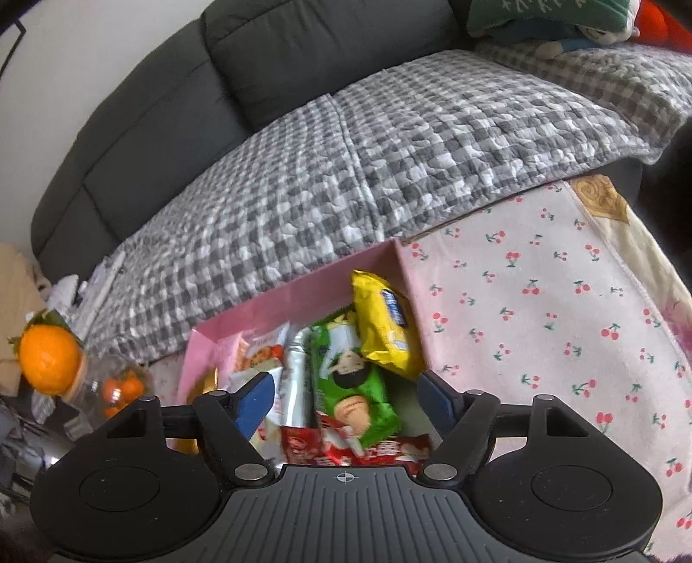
The estimated depth of point (370, 439) from the camera is 189 mm.
Along the camera's viewing axis, point (173, 370) is 388 mm out.
The 3D distance between point (264, 241) and point (403, 60) comes to 523 mm.
The estimated depth of point (571, 349) from the camera is 183 mm.
Of point (241, 135) and point (264, 241), the one nearer the lens is point (264, 241).
